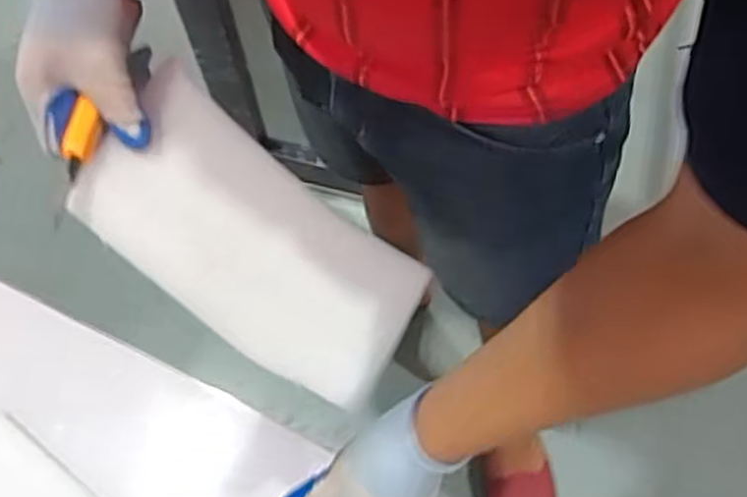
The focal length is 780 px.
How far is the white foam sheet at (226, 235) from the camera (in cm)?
60.5
